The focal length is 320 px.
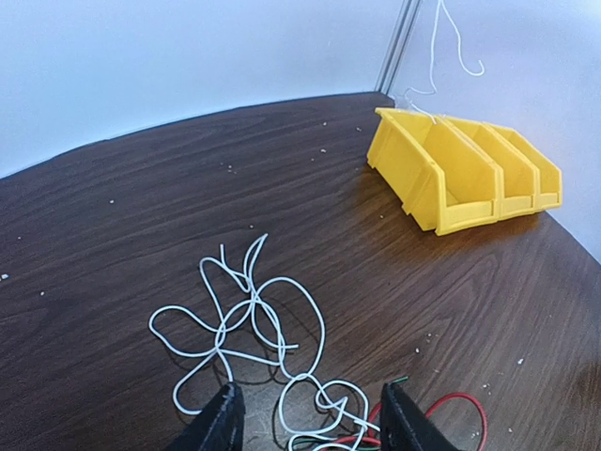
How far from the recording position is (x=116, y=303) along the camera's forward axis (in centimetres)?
21.7

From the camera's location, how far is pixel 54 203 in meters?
0.267

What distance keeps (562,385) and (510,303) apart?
11.5 centimetres

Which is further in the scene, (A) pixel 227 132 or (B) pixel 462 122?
(B) pixel 462 122

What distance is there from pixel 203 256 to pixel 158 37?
1.034 feet

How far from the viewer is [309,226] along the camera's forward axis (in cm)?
32.1

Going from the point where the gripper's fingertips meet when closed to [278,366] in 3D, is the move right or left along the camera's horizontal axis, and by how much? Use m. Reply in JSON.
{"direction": "left", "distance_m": 0.023}

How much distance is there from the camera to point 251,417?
0.186 m

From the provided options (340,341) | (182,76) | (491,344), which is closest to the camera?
(340,341)

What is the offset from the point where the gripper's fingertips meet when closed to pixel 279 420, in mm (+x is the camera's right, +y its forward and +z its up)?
(-21, 95, -72)

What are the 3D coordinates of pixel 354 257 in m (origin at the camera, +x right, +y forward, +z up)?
(0.045, 0.304, -0.022)

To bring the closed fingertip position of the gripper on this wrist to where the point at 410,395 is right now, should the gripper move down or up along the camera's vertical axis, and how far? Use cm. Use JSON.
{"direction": "down", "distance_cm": 7.2}

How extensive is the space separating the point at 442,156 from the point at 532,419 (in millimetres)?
360

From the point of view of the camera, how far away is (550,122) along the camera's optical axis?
0.457 meters

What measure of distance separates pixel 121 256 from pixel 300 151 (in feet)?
0.864

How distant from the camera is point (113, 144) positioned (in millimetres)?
354

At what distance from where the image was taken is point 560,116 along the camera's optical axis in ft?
1.432

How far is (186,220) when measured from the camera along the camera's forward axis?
293mm

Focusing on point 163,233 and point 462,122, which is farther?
point 462,122

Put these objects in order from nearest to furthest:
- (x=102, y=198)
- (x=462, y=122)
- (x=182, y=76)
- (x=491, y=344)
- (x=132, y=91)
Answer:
(x=491, y=344)
(x=102, y=198)
(x=132, y=91)
(x=182, y=76)
(x=462, y=122)

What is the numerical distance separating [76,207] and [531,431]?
19.70 inches

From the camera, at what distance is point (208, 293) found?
24.5cm

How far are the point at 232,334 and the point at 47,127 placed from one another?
0.375 metres

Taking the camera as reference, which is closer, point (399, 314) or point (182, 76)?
point (399, 314)

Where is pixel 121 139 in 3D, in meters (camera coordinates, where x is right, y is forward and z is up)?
(-0.253, 0.363, 0.129)

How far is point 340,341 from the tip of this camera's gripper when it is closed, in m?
0.152

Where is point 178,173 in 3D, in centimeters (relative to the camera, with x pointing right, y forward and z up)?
(-14.9, 33.8, 7.1)
